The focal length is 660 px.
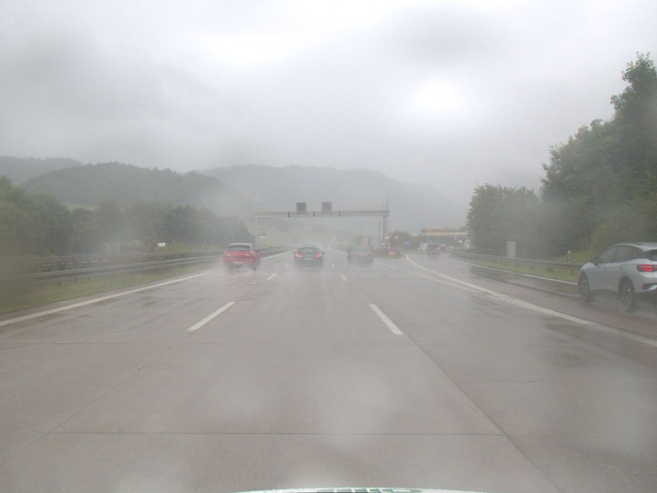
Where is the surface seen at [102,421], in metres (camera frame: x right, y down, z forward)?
(-2.06, 1.52, 6.07)

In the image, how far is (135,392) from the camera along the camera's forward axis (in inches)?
287

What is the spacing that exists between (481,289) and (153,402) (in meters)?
18.6

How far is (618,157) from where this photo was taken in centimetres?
5013

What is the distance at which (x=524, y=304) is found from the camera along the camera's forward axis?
18459 mm

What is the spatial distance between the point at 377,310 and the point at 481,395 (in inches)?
370

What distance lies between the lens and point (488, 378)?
313 inches

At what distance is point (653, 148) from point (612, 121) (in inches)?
482

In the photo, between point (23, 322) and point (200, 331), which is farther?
point (23, 322)

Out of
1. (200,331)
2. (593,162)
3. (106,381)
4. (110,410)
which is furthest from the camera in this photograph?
(593,162)

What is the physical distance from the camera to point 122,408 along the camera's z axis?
6.58 metres

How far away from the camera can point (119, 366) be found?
28.6ft

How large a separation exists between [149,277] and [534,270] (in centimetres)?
2180

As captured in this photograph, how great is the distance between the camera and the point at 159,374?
27.0 ft

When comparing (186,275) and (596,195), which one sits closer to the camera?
(186,275)

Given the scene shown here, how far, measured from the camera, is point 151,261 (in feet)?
103

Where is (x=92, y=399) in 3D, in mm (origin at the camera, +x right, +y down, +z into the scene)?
(-2436, 1508, 6881)

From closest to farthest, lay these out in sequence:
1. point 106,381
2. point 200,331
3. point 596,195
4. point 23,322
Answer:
1. point 106,381
2. point 200,331
3. point 23,322
4. point 596,195

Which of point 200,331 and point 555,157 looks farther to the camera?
point 555,157

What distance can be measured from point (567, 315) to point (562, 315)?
0.42 feet

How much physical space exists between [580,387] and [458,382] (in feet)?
4.42

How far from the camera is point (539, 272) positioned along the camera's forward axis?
119ft

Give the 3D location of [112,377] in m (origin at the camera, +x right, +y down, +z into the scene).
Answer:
(-2.59, 1.49, 7.98)
